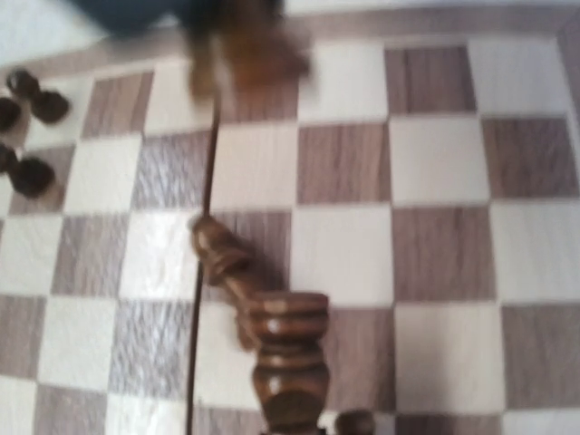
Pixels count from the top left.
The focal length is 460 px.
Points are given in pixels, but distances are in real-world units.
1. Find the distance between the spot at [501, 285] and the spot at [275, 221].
about 7.0 centimetres
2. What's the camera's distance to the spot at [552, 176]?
about 13.1 centimetres
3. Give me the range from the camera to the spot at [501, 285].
about 12.4 centimetres
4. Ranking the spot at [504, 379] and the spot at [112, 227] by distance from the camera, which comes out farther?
the spot at [112, 227]
